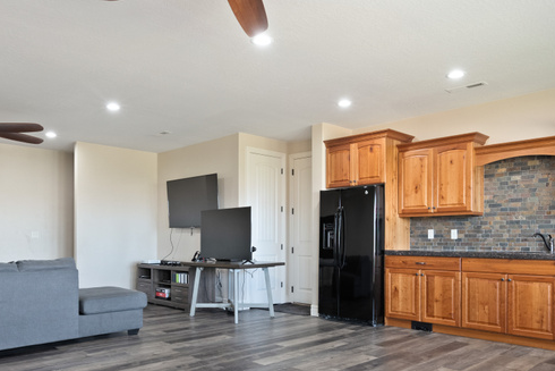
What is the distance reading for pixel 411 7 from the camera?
3.42 meters

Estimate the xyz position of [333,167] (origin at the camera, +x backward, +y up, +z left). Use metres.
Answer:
(-6.41, 0.20, -0.74)

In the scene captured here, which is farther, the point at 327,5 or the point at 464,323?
the point at 464,323

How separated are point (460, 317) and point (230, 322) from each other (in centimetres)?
271

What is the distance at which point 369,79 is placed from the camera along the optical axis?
4872 millimetres

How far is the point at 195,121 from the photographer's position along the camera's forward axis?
6549mm

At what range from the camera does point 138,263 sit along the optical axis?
26.3 feet

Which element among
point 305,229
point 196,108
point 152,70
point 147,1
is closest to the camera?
point 147,1

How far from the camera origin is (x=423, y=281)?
5332 mm

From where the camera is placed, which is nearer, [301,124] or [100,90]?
[100,90]

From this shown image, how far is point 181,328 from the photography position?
5.27m

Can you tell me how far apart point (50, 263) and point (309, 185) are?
13.6ft

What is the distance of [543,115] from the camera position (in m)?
5.22

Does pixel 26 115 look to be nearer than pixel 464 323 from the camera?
No

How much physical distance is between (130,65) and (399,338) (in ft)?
12.6

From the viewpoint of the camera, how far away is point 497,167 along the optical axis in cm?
552

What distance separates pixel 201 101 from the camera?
18.4 ft

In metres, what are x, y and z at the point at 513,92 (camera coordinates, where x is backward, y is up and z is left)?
(-5.29, 0.96, -2.55)

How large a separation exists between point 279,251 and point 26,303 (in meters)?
4.03

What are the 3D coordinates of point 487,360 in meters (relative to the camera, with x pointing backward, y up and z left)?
(-3.93, -1.54, -1.82)

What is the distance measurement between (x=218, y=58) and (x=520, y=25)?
7.97 feet

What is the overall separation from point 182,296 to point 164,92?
3157mm

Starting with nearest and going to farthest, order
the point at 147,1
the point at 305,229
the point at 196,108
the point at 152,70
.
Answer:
the point at 147,1 → the point at 152,70 → the point at 196,108 → the point at 305,229
